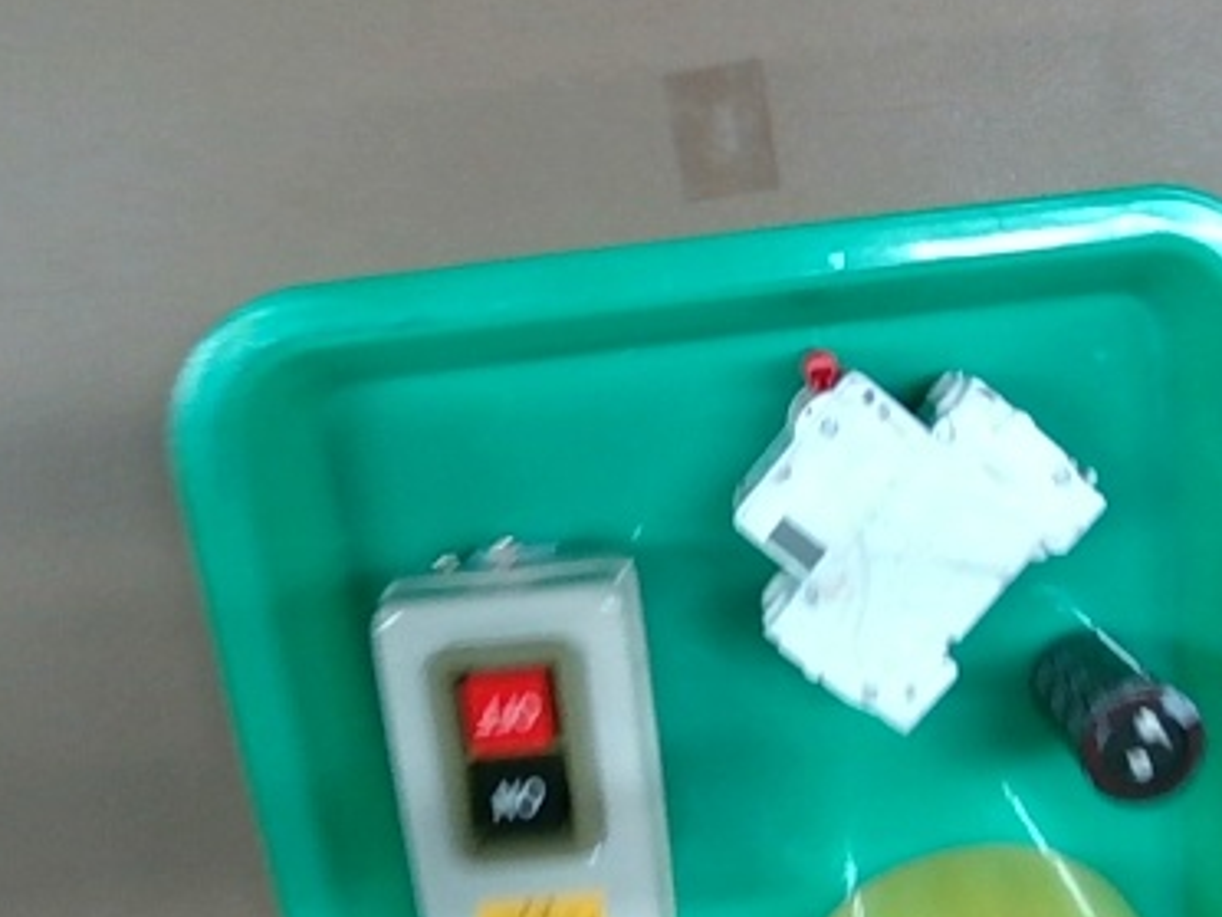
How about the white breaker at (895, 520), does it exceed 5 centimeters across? Yes
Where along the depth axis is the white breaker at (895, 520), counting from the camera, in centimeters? 29.5 centimeters
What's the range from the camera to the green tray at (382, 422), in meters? 0.318 meters
